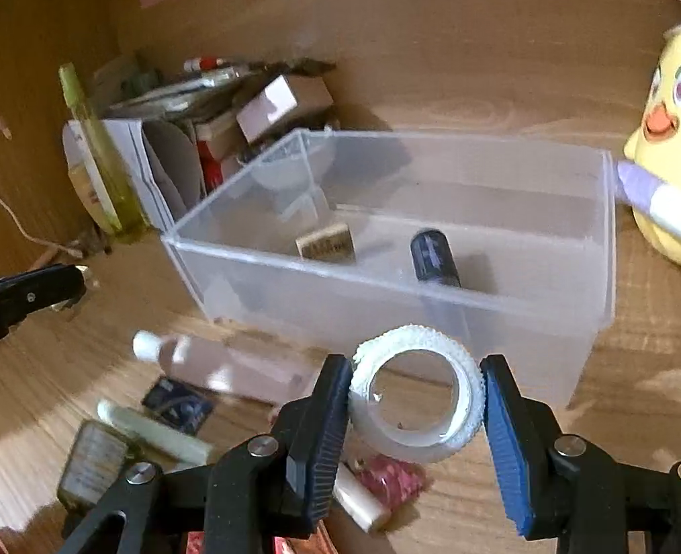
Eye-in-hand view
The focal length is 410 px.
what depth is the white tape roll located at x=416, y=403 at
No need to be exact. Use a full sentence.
Along the camera's viewing axis, the white tape roll located at x=416, y=403 is 21 centimeters out.
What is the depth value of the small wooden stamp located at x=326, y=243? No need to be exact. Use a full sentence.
Seen from the camera, the small wooden stamp located at x=326, y=243 lies at a depth of 30 centimeters.
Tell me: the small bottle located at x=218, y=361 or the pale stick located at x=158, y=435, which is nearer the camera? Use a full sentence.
Out of the small bottle located at x=218, y=361 and the pale stick located at x=158, y=435, closest to the camera is the pale stick.
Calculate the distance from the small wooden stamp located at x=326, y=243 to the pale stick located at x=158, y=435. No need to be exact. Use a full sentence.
As the crow flies, the small wooden stamp located at x=326, y=243 to the pale stick located at x=158, y=435 is 18 centimeters.
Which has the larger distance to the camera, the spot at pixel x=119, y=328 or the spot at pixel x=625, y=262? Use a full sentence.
Ranking the spot at pixel x=119, y=328 and the spot at pixel x=625, y=262 by depth, the farther comes out as the spot at pixel x=119, y=328.
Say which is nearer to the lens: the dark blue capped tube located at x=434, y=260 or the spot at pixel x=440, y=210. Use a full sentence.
Looking at the dark blue capped tube located at x=434, y=260 and the spot at pixel x=440, y=210, the camera sits closer to the dark blue capped tube located at x=434, y=260.
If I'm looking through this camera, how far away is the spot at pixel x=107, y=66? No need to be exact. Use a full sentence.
The z-distance from the camera to the spot at pixel x=107, y=66 is 43 centimeters.
